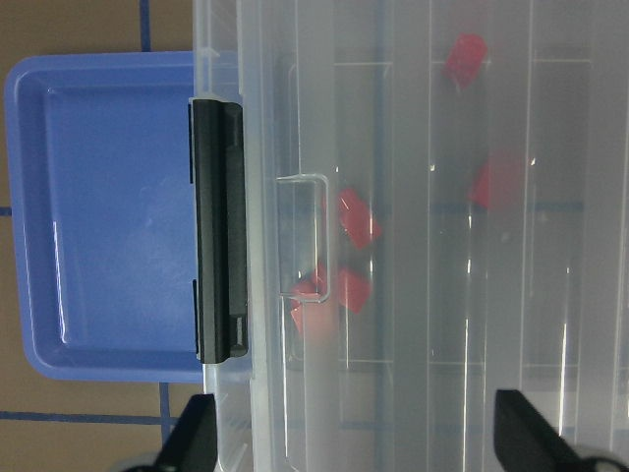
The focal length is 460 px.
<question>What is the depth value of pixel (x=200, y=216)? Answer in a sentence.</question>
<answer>Measured from the camera, pixel (x=200, y=216) is 30.2 centimetres away.</answer>
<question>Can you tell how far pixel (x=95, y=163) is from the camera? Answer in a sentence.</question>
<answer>The camera sees pixel (x=95, y=163) at a depth of 48.2 centimetres.</answer>
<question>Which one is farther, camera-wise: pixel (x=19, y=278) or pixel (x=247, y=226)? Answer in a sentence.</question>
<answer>Between pixel (x=19, y=278) and pixel (x=247, y=226), the greater distance from the camera belongs to pixel (x=19, y=278).</answer>
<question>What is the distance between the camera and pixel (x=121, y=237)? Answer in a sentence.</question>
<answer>The camera is separated from pixel (x=121, y=237) by 48.9 centimetres.</answer>
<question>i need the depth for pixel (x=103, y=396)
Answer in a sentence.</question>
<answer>In this image, the depth of pixel (x=103, y=396) is roughly 51.4 centimetres.</answer>
